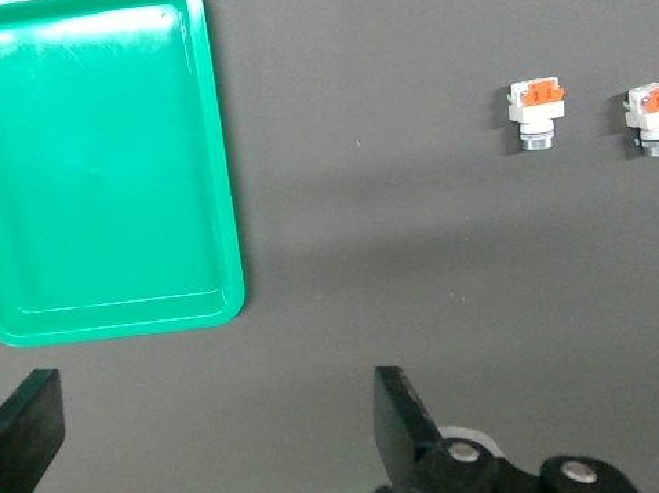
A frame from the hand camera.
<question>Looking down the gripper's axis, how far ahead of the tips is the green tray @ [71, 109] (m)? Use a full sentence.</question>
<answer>The green tray @ [71, 109] lies ahead of the gripper tips, along the gripper axis, by 0.349 meters.</answer>
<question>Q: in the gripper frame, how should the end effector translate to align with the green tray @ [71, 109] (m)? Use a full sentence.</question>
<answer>Lining the jaws up with the green tray @ [71, 109] requires a translation of 0.162 meters left and 0.119 meters up.</answer>
